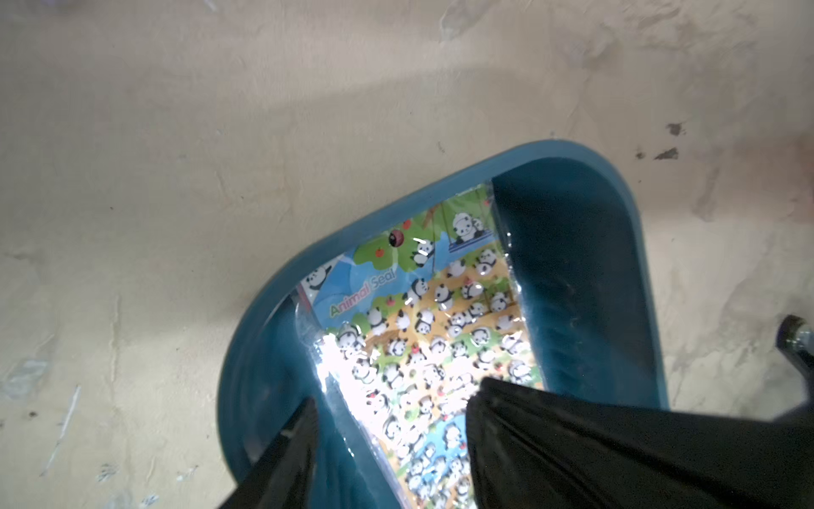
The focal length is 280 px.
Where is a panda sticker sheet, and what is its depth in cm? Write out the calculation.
Position in the image: (413, 304)
Endpoints: (347, 405), (524, 322)
Apparent size = √((524 - 347)² + (405 - 322)²) = 195 px
True size ≈ 10.7 cm
Depth = focal length × true size / apparent size = 280 × 10.7 / 195 = 15.4 cm
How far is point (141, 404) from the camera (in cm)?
13.1
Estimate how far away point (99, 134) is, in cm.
11.3
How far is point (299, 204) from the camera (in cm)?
13.9
